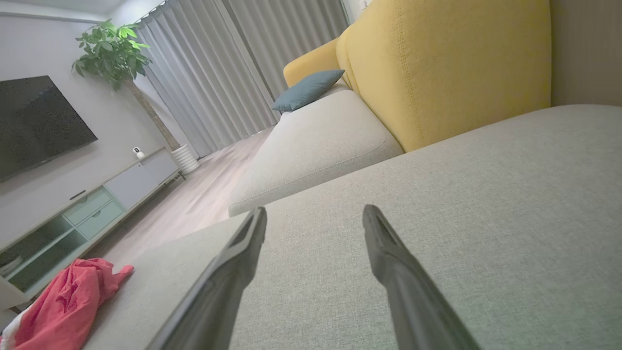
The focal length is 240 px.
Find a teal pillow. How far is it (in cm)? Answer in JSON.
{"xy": [314, 85], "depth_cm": 168.1}
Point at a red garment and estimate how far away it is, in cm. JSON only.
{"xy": [57, 319], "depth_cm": 37.9}
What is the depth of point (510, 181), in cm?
27.4
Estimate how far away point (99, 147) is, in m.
2.569
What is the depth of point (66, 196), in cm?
213.3
